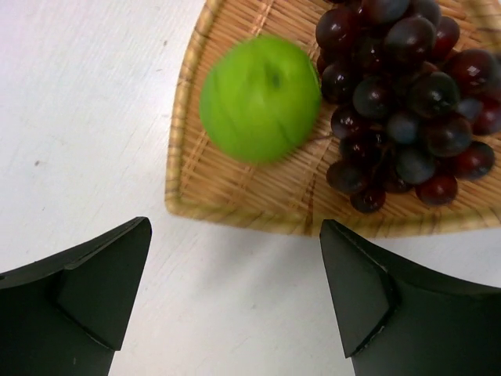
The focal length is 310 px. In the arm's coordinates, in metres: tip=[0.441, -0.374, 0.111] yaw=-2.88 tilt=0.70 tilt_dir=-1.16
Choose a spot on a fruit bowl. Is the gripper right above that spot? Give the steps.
Fruit bowl: pixel (235, 200)
Spot straight below the gripper: (249, 197)
Gap right in the picture: about -0.010 m
Gap up in the picture: about -0.003 m
Picture right, in the arm's axes = (cos(yaw), sin(yaw)) = (cos(-2.88), sin(-2.88)) = (-0.966, -0.259)
Picture up, in the arm's axes = (-sin(yaw), cos(yaw)) = (0.259, -0.966)
Move = gap right * picture right + gap up * picture up = -0.010 * (-0.966, -0.259) + (-0.003) * (0.259, -0.966) = (0.009, 0.005) m
Goal = tip + move = (0.441, -0.374) + (0.009, 0.005) = (0.450, -0.369) m
Distance to move = sqrt(0.009^2 + 0.005^2) = 0.010 m
Lined up (within 0.02 m)? 0.010 < 0.02, so yes
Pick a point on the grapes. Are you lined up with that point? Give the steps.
Grapes: pixel (403, 94)
Spot straight below the gripper: (249, 197)
Gap right in the picture: about 0.078 m
Gap up in the picture: about 0.062 m
Picture right, in the arm's axes = (cos(yaw), sin(yaw)) = (cos(-2.88), sin(-2.88)) = (-0.966, -0.259)
Picture up, in the arm's axes = (-sin(yaw), cos(yaw)) = (0.259, -0.966)
Move = gap right * picture right + gap up * picture up = 0.078 * (-0.966, -0.259) + 0.062 * (0.259, -0.966) = (-0.059, -0.080) m
Goal = tip + move = (0.441, -0.374) + (-0.059, -0.080) = (0.382, -0.454) m
Distance to move = sqrt((-0.059)^2 + (-0.080)^2) = 0.099 m
Lined up (within 0.02 m)? 0.099 >= 0.02, so no
